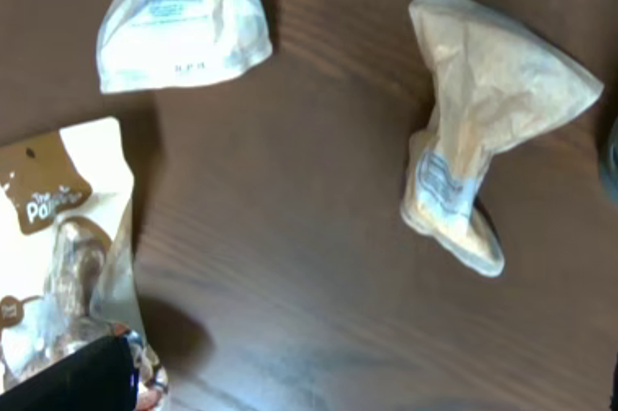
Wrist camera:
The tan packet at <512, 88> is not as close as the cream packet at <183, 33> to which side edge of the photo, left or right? left
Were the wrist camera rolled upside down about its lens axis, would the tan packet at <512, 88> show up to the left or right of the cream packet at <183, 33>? left
